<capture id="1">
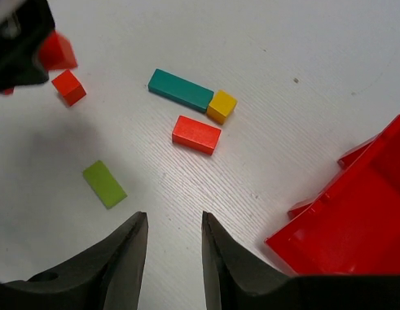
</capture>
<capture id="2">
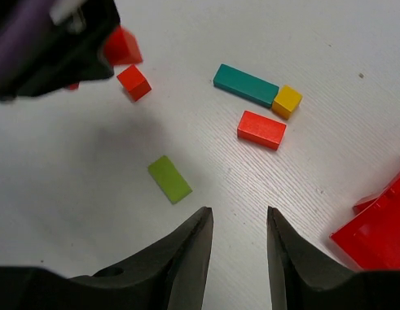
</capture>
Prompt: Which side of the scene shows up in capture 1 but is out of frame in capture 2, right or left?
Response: right

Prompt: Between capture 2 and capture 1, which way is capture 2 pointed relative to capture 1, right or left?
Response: left

